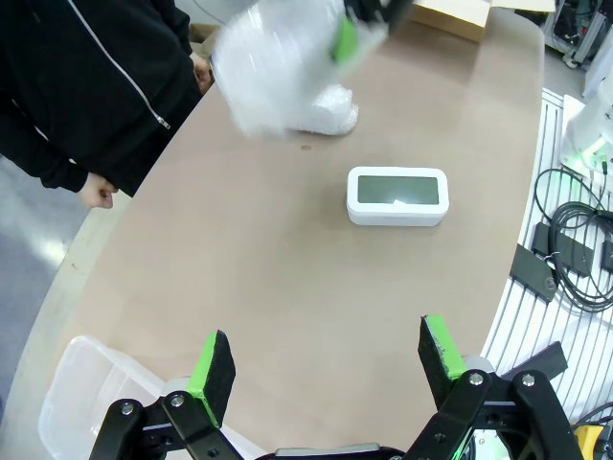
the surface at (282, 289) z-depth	0.469 m
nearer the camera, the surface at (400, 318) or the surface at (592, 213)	The surface at (400, 318)
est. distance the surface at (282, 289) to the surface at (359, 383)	0.164 m
